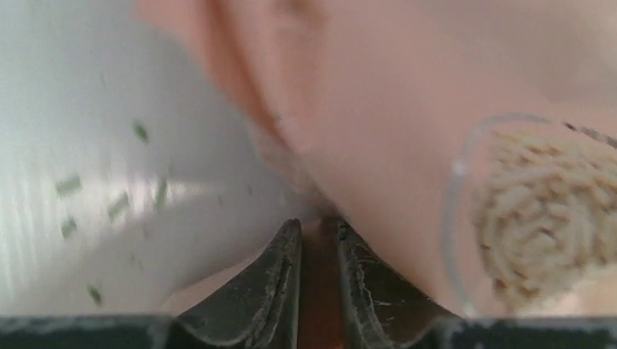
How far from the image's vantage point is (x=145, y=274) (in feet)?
0.490

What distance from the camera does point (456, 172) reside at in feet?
0.396

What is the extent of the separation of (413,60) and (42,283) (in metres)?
0.121

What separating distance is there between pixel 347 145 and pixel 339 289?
43 mm

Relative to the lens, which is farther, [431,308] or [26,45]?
[26,45]

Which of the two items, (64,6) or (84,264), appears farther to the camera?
(84,264)

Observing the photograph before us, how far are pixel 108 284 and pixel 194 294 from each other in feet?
0.085

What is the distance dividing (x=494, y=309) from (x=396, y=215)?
3.7cm

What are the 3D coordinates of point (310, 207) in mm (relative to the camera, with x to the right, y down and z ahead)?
(1, 11, 154)

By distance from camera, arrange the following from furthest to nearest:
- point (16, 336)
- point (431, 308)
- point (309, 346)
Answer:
point (309, 346) → point (431, 308) → point (16, 336)

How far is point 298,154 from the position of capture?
12.4cm

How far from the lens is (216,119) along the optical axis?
0.130 metres

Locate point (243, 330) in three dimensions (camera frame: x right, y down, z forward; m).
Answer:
(-0.009, 0.022, 0.069)

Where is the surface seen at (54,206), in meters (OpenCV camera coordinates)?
(-0.067, 0.009, 0.128)

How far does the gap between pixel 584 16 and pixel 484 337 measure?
0.430 ft

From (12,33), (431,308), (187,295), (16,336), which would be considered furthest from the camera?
(187,295)

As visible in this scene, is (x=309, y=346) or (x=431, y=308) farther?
(x=309, y=346)

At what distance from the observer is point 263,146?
13.8cm

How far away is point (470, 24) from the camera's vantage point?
0.126 metres

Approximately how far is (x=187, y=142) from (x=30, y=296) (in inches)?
2.59

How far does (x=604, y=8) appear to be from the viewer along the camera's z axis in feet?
0.433

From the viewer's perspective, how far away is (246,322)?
0.073 meters

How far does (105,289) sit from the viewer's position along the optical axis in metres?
0.148
